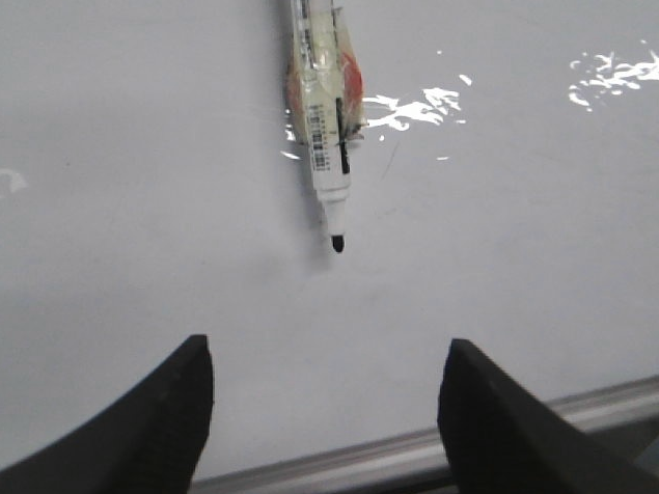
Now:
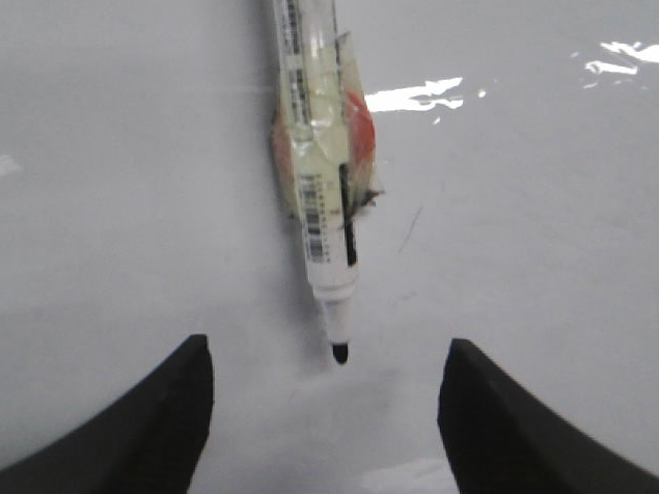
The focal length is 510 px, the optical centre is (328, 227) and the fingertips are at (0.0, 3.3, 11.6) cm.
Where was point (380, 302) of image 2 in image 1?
[368, 215]
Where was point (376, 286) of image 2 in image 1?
[364, 203]
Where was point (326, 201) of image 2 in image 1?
[327, 124]
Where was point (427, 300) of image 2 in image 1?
[405, 215]
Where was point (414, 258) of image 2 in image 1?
[393, 182]
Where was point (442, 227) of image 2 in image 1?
[414, 158]
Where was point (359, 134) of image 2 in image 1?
[350, 81]
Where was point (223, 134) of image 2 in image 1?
[251, 84]
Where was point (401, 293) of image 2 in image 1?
[384, 209]
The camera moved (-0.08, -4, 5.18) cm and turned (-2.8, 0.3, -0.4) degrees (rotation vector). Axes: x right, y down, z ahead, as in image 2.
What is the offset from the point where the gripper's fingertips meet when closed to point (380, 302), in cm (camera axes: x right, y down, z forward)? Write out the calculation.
Same point in image 1: (368, 215)
Lens distortion: small
Corrected for the turn = (368, 215) rotated by (2.8, -0.3, 0.4) degrees = (366, 190)
Parallax in y = 190 - 302 = -112 px
Pixels from centre = 190 - 227 = -37 px
Depth = (focal length × move down - pixels from centre × move ahead) / parallax = (510 × (-4) - (-37) × 5.18) / (-112) = (-2040 - (-191.66)) / (-112) = -1848.34 / (-112) = 16.5 cm
Right of the camera = (x - centre x) × depth / focal length = (380 - 328) × 16.5 / 510 = 1.7 cm
Down from the camera = (y - centre y) × depth / focal length = (302 - 227) × 16.5 / 510 = 2.4 cm
From the fingertips = (right, down, depth) - fingertips = (1.7, 2.4, 16.5) - (0.0, 3.3, 11.6) = (1.7, -0.9, 4.9) cm
Between the fingers? no
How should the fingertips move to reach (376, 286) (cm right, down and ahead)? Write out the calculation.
Same point in image 1: (364, 203)
Lens distortion: small
Corrected for the turn = (364, 203) rotated by (2.8, -0.3, 0.4) degrees = (362, 178)
Parallax in y = 178 - 286 = -108 px
Pixels from centre = 178 - 227 = -49 px
Depth = (focal length × move down - pixels from centre × move ahead) / parallax = (510 × (-4) - (-49) × 5.18) / (-108) = (-2040 - (-253.82)) / (-108) = -1786.18 / (-108) = 16.5 cm
Right of the camera = (x - centre x) × depth / focal length = (376 - 328) × 16.5 / 510 = 1.6 cm
Down from the camera = (y - centre y) × depth / focal length = (286 - 227) × 16.5 / 510 = 1.9 cm
From the fingertips = (right, down, depth) - fingertips = (1.6, 1.9, 16.5) - (0.0, 3.3, 11.6) = (1.6, -1.4, 4.9) cm
Between the fingers? no
